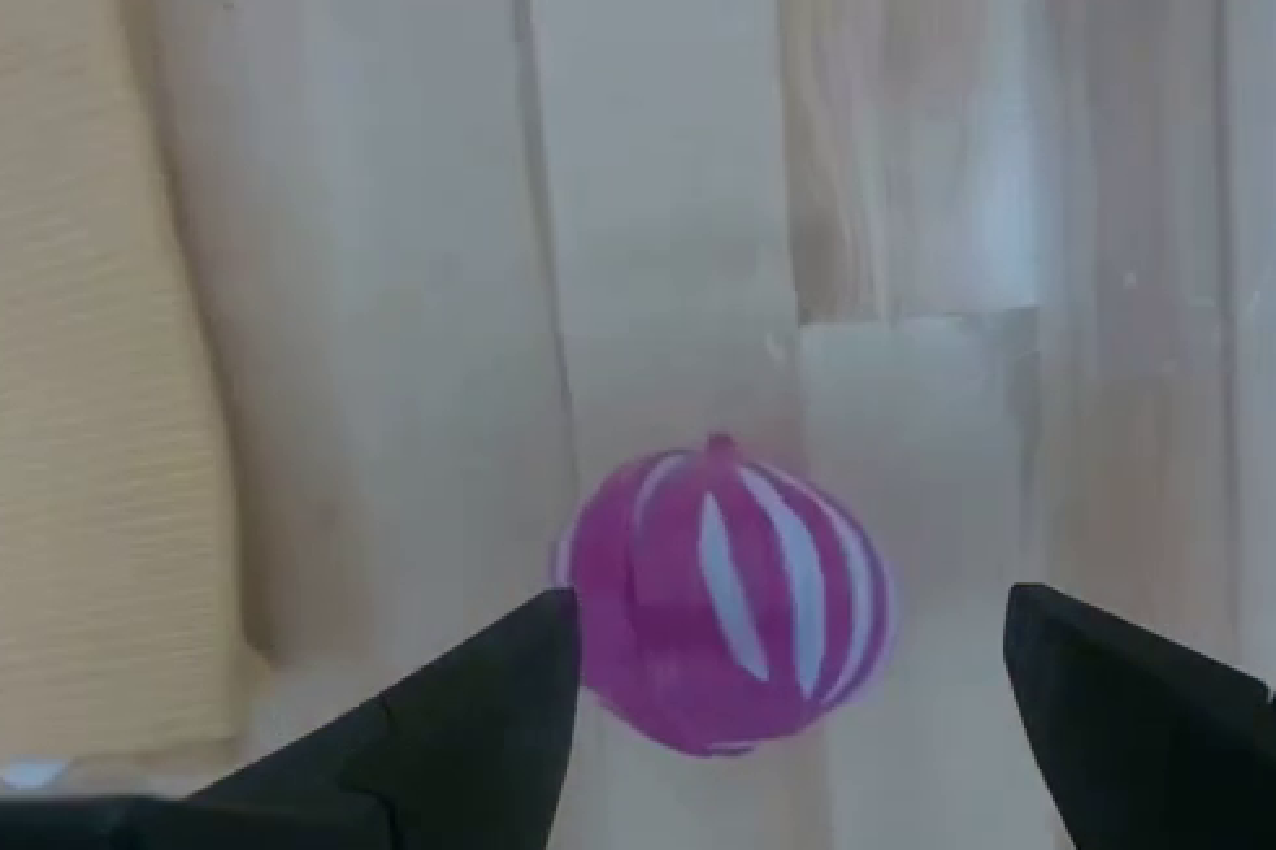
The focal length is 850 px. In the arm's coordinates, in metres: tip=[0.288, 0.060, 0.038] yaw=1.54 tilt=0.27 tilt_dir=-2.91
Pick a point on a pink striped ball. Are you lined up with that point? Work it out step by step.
Pink striped ball: pixel (726, 573)
Spot straight below the gripper: (798, 611)
Error right in the image ≈ -0.009 m
Error up in the image ≈ 0.005 m
Image right, in the arm's axes = (cos(yaw), sin(yaw)) = (cos(1.54), sin(1.54)) = (0.031, 1.000)
Image up, in the arm's axes = (-sin(yaw), cos(yaw)) = (-1.000, 0.031)
Move = error right × image right + error up × image up = -0.009 × (0.031, 1.000) + 0.005 × (-1.000, 0.031) = (-0.005, -0.009) m
Goal = tip + move = (0.288, 0.060) + (-0.005, -0.009) = (0.283, 0.051) m
Length of the move = √((-0.005)² + (-0.009)²) = 0.010 m
Lined up (within 0.02 m)? 0.010 < 0.02, so yes
